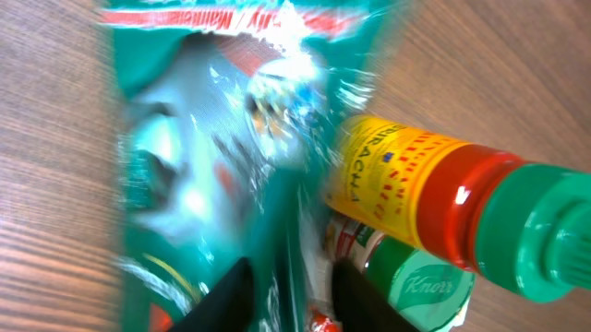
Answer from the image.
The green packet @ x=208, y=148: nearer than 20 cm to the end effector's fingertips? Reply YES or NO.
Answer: YES
